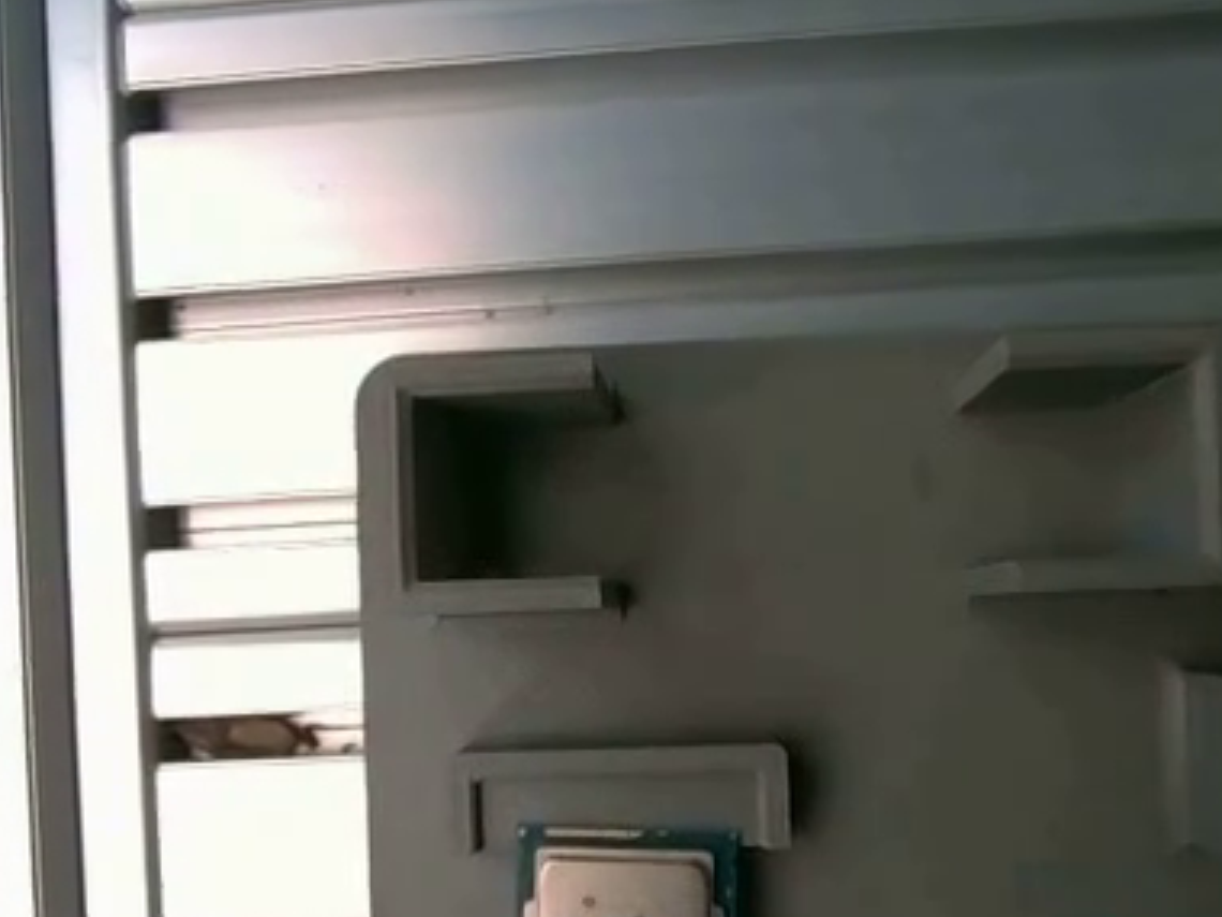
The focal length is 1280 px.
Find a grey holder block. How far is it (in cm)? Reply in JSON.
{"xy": [1136, 400], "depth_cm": 21.1}
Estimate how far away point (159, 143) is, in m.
0.240
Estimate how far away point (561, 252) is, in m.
0.236
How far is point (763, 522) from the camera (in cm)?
22.6
